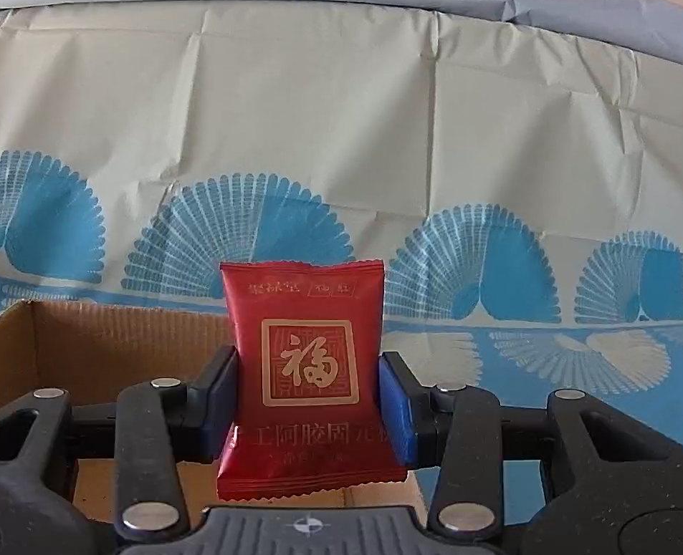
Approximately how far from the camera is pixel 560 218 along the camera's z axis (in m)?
0.722

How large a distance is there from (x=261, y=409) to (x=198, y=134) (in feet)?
1.798

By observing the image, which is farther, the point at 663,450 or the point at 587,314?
the point at 587,314

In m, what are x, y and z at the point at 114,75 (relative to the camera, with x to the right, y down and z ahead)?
(-0.289, -0.255, 0.605)

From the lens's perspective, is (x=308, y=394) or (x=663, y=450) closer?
(x=663, y=450)

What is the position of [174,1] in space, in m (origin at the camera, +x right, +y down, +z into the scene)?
(-0.222, -0.369, 0.627)

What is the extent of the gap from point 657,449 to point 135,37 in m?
0.714

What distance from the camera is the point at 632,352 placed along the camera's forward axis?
0.654 metres

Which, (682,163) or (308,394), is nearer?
(308,394)

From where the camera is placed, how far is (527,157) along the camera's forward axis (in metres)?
0.702

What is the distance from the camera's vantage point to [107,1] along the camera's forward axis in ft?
2.014

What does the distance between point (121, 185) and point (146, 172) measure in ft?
0.112

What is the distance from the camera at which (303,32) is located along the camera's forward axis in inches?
25.60

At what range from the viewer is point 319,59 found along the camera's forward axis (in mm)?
650

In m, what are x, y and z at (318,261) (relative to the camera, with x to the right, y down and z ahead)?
(-0.027, -0.019, 0.634)

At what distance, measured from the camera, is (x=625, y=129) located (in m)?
0.727

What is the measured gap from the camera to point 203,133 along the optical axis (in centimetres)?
61.4

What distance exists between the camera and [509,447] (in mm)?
91

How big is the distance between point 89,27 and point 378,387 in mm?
686

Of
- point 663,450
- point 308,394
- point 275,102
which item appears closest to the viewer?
point 663,450

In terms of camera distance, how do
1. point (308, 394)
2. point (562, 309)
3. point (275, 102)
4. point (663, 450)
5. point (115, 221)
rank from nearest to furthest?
point (663, 450) < point (308, 394) < point (115, 221) < point (275, 102) < point (562, 309)

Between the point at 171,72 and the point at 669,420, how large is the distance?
72.4 centimetres

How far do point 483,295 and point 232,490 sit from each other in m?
0.604
